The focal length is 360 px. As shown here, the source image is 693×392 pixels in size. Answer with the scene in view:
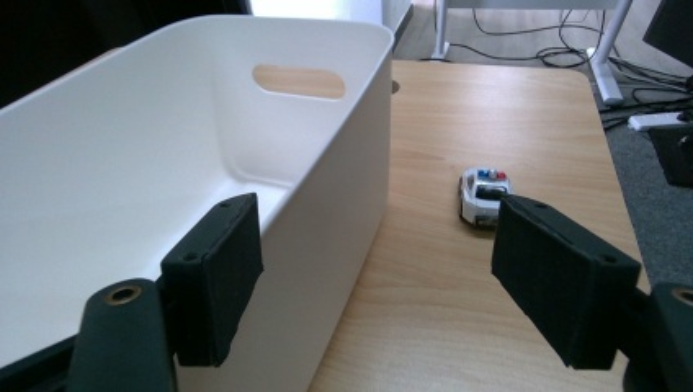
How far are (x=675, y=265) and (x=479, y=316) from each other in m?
1.064

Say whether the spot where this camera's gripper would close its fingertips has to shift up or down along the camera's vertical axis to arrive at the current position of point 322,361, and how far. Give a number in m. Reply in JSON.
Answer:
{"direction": "down", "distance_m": 0.100}

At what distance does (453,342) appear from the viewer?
0.227m

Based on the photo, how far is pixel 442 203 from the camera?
31.3 centimetres

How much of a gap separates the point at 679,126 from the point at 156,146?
1728mm

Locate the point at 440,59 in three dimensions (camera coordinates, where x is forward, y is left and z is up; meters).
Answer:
(1.836, -0.490, 0.705)

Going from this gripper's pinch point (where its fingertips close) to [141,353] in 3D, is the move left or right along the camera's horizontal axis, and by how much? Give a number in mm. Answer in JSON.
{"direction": "left", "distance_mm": 38}

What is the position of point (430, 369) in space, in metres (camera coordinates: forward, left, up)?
(0.216, -0.052, -0.107)

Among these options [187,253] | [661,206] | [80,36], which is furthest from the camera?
[80,36]

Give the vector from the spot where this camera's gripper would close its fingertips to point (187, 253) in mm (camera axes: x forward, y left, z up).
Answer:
(-46, 38, -4)

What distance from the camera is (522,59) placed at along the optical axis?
5.887ft

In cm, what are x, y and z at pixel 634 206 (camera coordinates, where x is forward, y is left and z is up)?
(109.4, -89.7, -3.5)

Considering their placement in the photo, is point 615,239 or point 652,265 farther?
point 652,265

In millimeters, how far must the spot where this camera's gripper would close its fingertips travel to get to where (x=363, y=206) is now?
124

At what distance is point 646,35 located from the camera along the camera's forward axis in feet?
5.297

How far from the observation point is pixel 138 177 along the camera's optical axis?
270mm

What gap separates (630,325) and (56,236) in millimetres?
285

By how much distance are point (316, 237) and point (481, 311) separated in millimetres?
140

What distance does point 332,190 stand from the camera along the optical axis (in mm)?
174

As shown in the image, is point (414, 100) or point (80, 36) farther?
point (80, 36)

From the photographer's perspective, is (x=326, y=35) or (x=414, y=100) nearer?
(x=326, y=35)

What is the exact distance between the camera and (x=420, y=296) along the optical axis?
0.824ft

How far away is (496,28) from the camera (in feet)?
6.833

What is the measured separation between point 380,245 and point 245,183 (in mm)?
152

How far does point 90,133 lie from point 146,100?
0.048m

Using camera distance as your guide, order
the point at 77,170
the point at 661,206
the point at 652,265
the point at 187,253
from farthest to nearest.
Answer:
the point at 661,206, the point at 652,265, the point at 77,170, the point at 187,253

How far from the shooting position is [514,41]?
6.360ft
